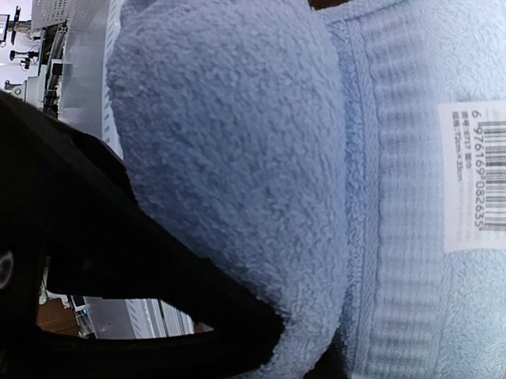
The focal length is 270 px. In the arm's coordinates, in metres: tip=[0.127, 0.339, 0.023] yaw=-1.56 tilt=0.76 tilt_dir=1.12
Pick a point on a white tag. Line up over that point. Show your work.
White tag: at (473, 126)
Going straight down, the gripper lands at: (280, 318)
Offset right in the image ~ 0.064 m
Offset up in the image ~ 0.073 m
Image right, in the arm's axes = (cos(yaw), sin(yaw)) = (cos(-1.56), sin(-1.56)) = (0.011, -1.000)
Image up, in the arm's axes = (-sin(yaw), cos(yaw)) = (1.000, 0.011)
Move = offset right * image right + offset up * image up = 0.064 * (0.011, -1.000) + 0.073 * (1.000, 0.011) = (0.074, -0.063) m
New position = tip + move = (0.127, 0.339) + (0.074, -0.063) = (0.201, 0.276) m
Distance to move = sqrt(0.074**2 + (-0.063)**2) = 0.097 m
Lined up already (within 0.02 m)? 0.097 >= 0.02, so no
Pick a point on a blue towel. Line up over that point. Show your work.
Blue towel: at (225, 86)
Going straight down, the gripper lands at: (280, 318)
Offset right in the image ~ 0.011 m (measured parallel to the ground, though from here the point appears left of the landing spot)
Offset up in the image ~ 0.082 m
Image right, in the arm's axes = (cos(yaw), sin(yaw)) = (cos(-1.56), sin(-1.56)) = (0.011, -1.000)
Image up, in the arm's axes = (-sin(yaw), cos(yaw)) = (1.000, 0.011)
Move = offset right * image right + offset up * image up = 0.011 * (0.011, -1.000) + 0.082 * (1.000, 0.011) = (0.082, -0.010) m
New position = tip + move = (0.127, 0.339) + (0.082, -0.010) = (0.209, 0.329) m
Distance to move = sqrt(0.082**2 + (-0.010)**2) = 0.083 m
Lined up already (within 0.02 m)? 0.083 >= 0.02, so no
